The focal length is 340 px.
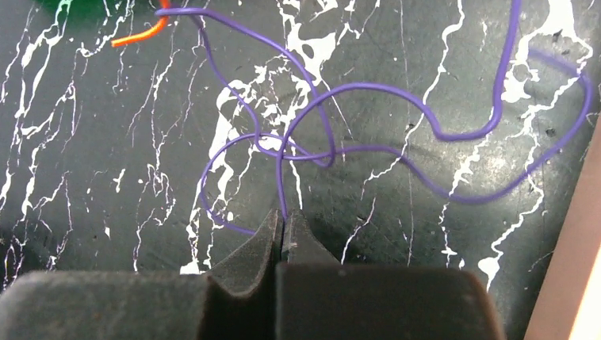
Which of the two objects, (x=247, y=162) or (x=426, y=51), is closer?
(x=426, y=51)

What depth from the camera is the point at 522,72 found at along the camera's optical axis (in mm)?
133

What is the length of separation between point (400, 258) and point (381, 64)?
0.087 metres

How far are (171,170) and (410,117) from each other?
0.453ft

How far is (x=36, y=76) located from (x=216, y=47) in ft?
0.596

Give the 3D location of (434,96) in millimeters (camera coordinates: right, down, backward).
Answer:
(57, -31, -146)

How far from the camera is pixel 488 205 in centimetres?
13.3

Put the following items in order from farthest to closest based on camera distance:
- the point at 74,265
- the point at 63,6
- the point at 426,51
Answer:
the point at 63,6, the point at 74,265, the point at 426,51

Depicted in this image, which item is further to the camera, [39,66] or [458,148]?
[39,66]

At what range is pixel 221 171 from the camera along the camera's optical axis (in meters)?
0.189

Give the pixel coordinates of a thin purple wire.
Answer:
[377,86]

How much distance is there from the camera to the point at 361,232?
0.502ft

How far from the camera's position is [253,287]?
6.3 centimetres

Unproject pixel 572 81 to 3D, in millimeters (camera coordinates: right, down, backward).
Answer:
(100, -33, -125)

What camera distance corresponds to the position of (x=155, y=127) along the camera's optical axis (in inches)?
8.43

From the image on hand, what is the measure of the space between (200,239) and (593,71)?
19.0cm

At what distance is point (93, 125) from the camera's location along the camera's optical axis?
24.0 centimetres

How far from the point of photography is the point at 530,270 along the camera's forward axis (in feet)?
0.409
